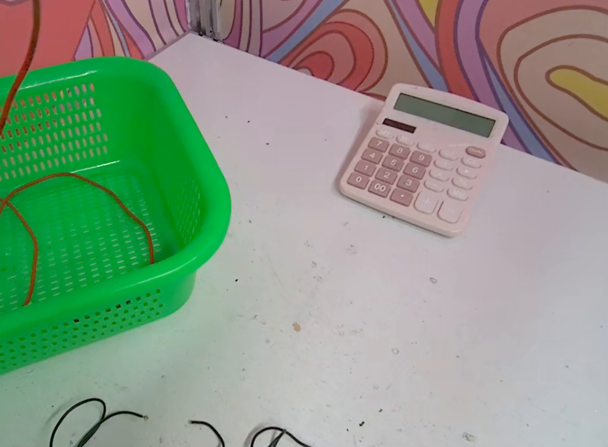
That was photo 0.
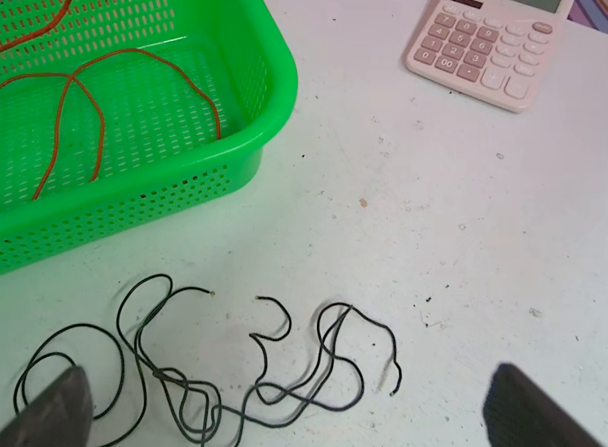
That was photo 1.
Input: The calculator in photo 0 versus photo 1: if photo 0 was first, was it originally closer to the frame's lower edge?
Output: yes
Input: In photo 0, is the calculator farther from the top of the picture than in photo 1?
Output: yes
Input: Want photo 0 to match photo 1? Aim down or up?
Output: down
